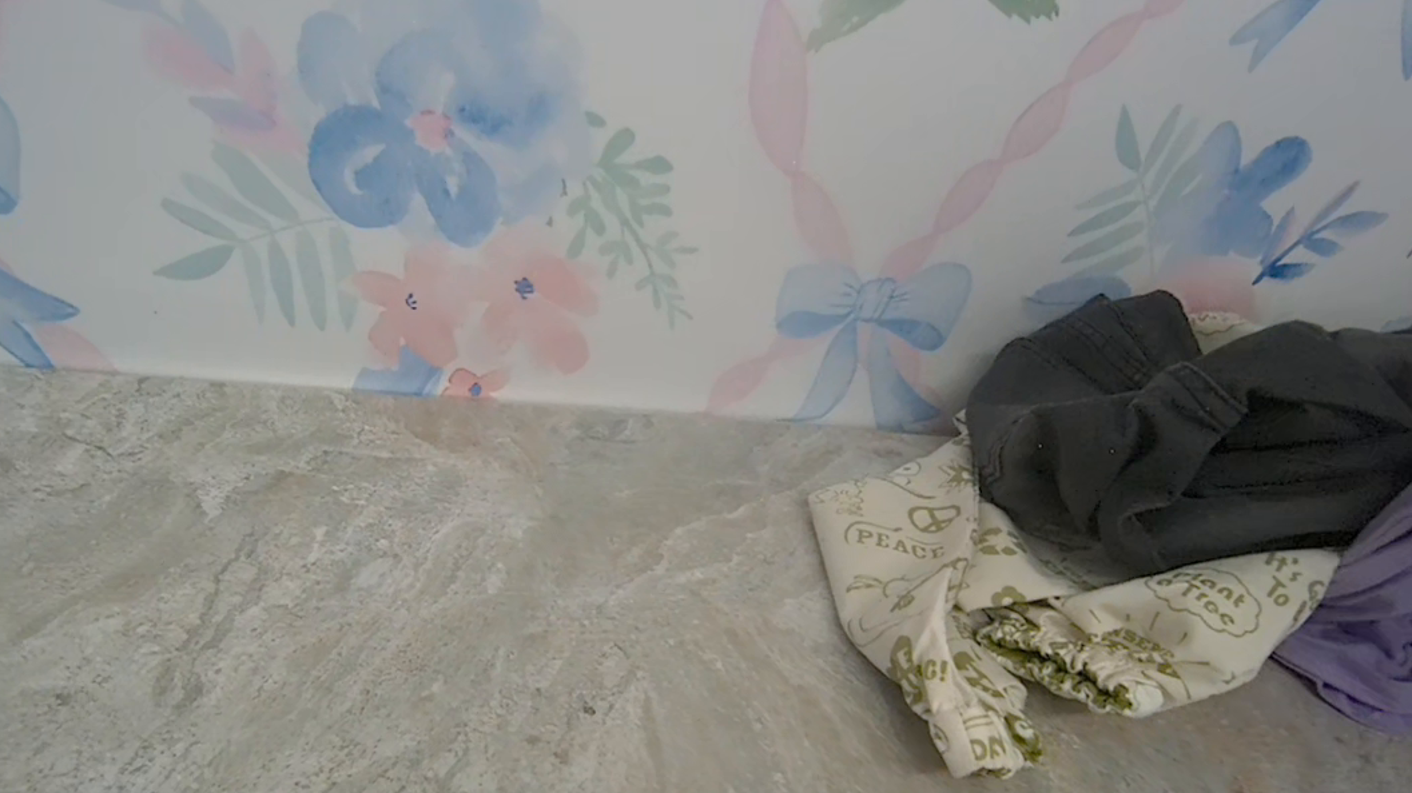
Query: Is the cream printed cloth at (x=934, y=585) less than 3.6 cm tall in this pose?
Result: No
